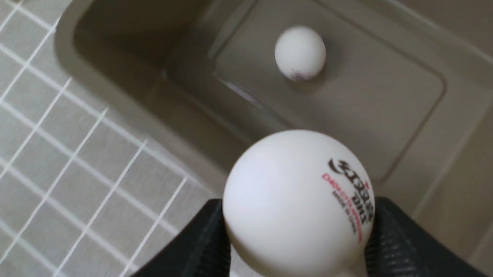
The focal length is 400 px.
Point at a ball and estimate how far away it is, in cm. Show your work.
Location: (299, 195)
Edges: (223, 203), (374, 203)
Apparent span = 374 - 223 = 151 px
Physical span ~ 3.9 cm
Distance from the camera = focal length * physical span / apparent span = 400 * 3.9 / 151 = 10.3 cm
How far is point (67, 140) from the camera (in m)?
0.37
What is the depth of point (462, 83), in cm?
31.9
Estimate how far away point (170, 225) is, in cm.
33.2
